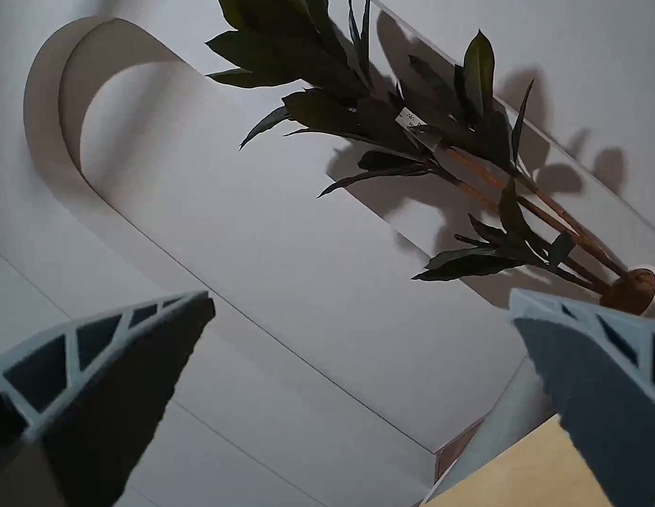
> The surface at (266, 282) or the surface at (423, 59), farther from camera?
the surface at (266, 282)
> What is the depth value of the surface at (21, 422)? I need it in millimetres.
~71 mm
> By what amount is the surface at (61, 105) deeper than the surface at (285, 14)? I need it in millimetres.
~833 mm
> Is it more than 770 mm from the camera to the surface at (583, 283)?
yep
> what is distance of the surface at (391, 68) to the camera
I need it in millimetres.
~1200 mm
> What is the Euclidean distance between the surface at (266, 282) and the surface at (583, 283)? I need it in millimetres.
~1151 mm
> The surface at (423, 59) and the surface at (21, 422): distance? I need it in millimetres.
~1257 mm
